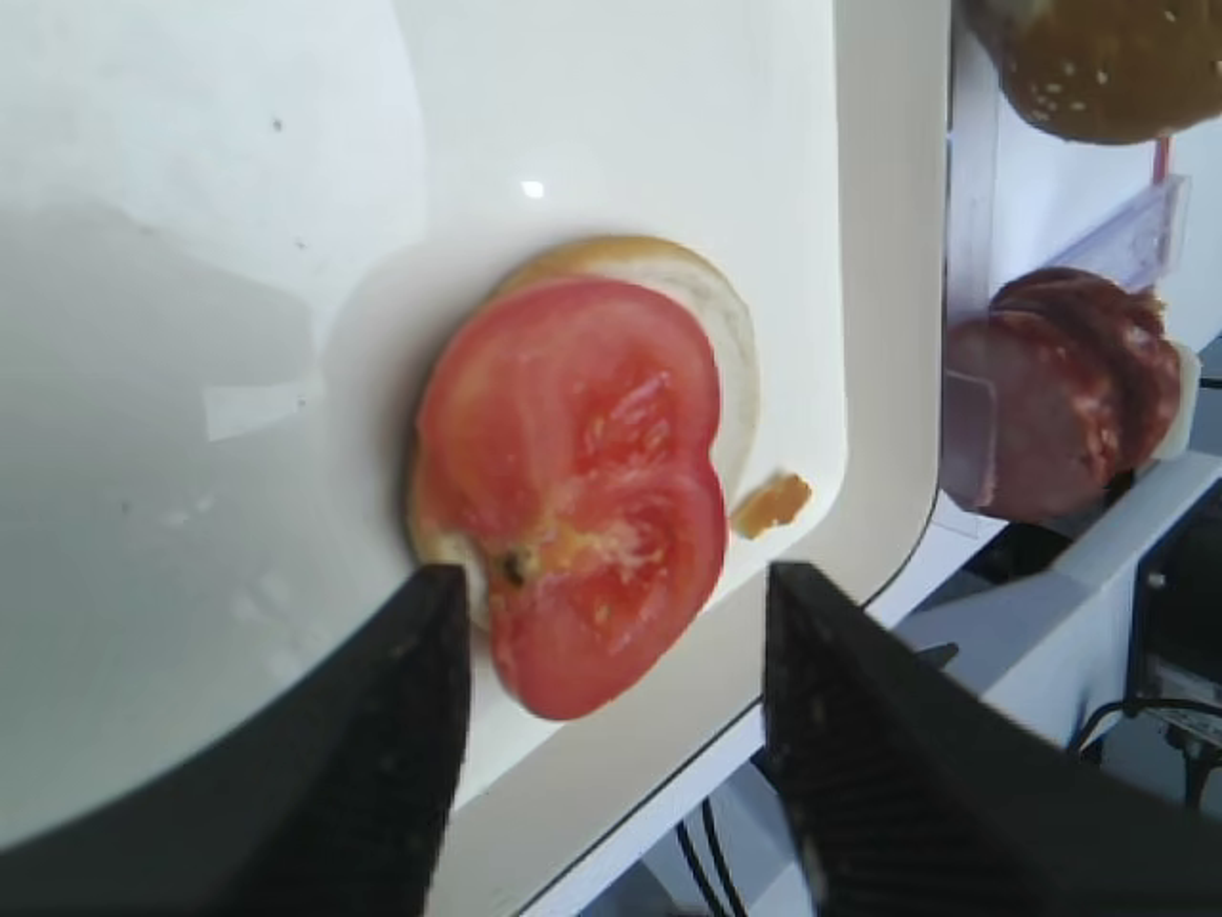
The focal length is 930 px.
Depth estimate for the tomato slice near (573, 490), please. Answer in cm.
about 16.2 centimetres
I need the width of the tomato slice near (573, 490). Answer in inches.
about 2.3 inches
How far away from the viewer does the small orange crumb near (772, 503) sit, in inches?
about 9.7 inches
